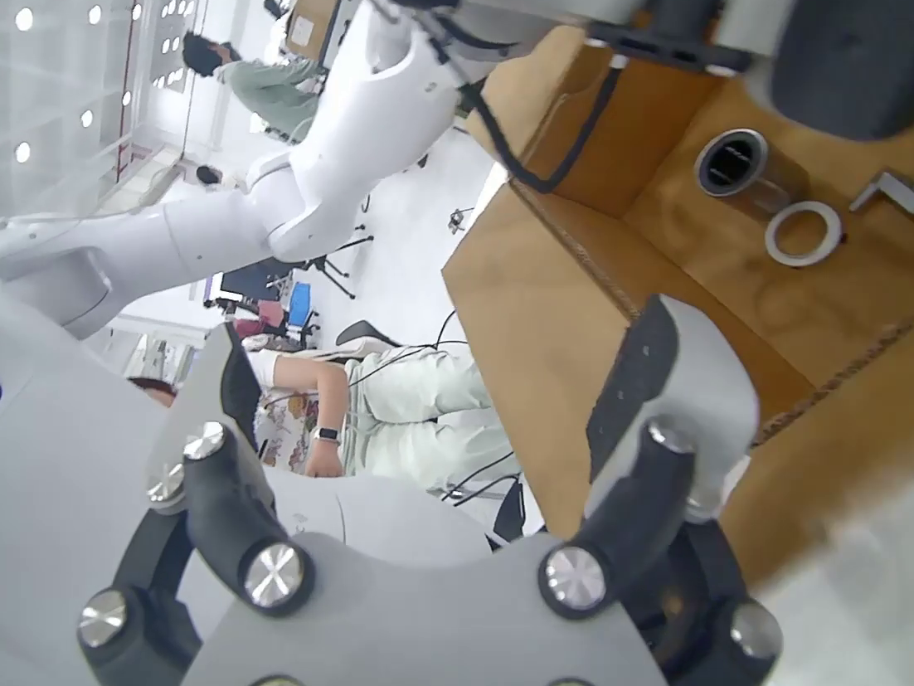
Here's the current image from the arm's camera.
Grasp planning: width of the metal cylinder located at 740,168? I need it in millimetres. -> around 47 mm
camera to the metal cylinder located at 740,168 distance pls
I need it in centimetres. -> around 28.3 cm
